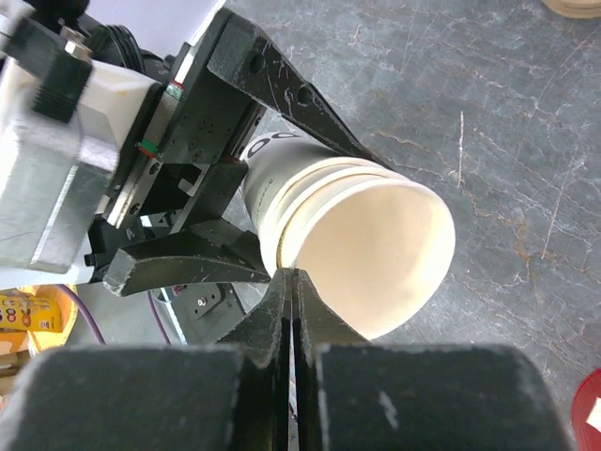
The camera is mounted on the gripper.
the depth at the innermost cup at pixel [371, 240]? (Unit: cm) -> 19.6 cm
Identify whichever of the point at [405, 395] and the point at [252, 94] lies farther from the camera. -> The point at [252, 94]
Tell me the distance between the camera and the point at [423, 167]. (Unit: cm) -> 35.2 cm
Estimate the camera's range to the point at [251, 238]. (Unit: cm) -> 23.0 cm
